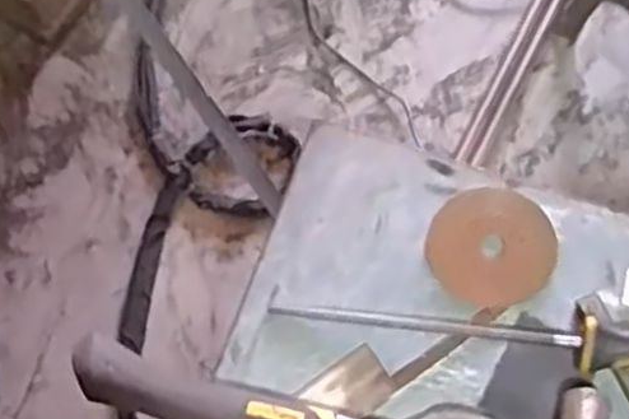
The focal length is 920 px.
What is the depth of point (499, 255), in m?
0.60
